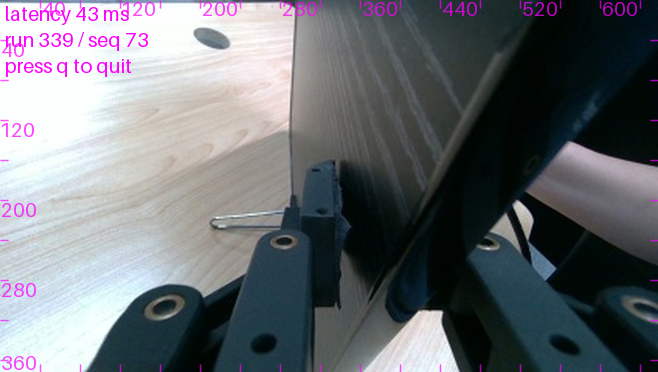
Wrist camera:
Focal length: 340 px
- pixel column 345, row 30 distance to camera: 12.6 cm
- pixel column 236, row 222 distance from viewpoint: 30.0 cm
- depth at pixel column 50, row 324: 20.0 cm
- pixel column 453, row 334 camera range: 7.3 cm
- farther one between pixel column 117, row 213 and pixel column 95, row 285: pixel column 117, row 213
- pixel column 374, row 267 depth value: 7.4 cm
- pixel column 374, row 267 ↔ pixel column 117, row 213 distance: 25.3 cm
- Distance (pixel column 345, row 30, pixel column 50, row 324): 23.6 cm
